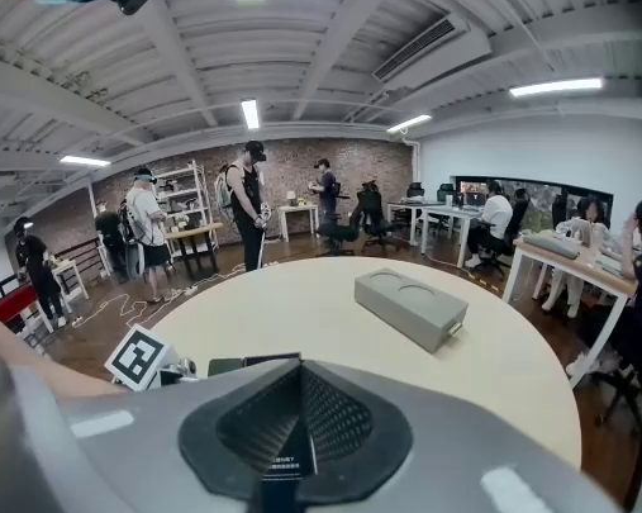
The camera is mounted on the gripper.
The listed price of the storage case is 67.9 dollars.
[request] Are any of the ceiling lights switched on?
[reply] Yes, several are lit.
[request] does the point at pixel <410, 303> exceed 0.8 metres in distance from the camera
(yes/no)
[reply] No
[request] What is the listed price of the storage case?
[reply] The listed price of the storage case is 67.9 dollars.
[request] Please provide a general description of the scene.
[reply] The photo shows a wide-angle view of an indoor workspace with white ceiling beams, a brick wall and several tables. A round, pale table holding a grey object stands in the foreground, with part of a gripper visible at the bottom. Several people are standing on the left and in the middle, while others are seated at desks on the right.
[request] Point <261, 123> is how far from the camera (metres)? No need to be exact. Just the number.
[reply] 3.3
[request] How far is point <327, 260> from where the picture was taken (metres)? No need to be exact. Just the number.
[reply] 0.8
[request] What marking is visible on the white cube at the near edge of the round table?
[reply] The cube bears a black-and-white square pattern resembling a fiducial marker.
